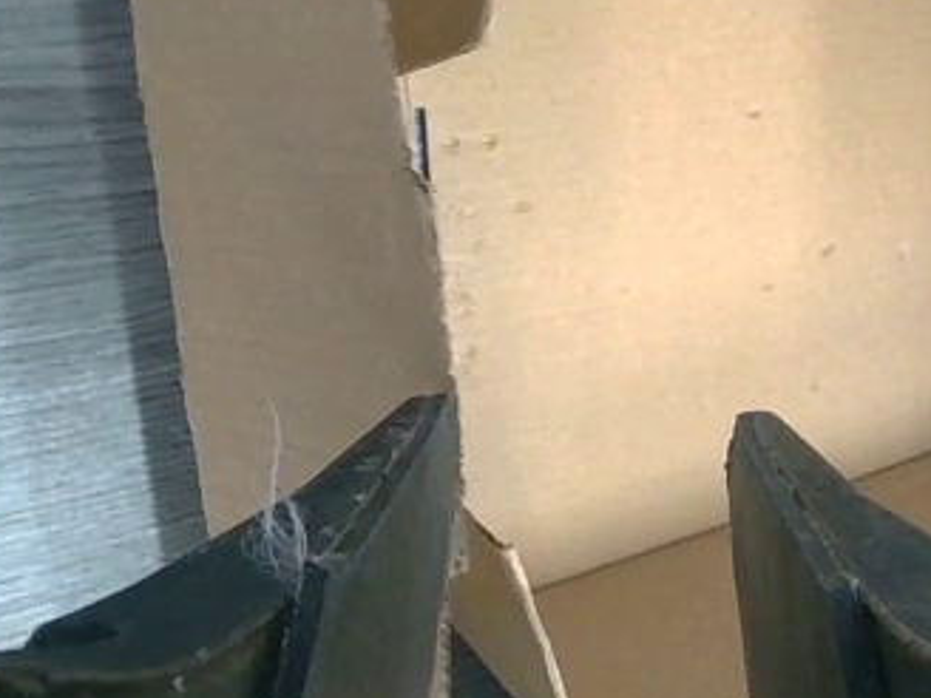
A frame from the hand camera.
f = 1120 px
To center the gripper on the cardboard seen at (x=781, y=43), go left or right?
Right.
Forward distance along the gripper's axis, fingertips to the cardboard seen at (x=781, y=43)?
14.8 centimetres.
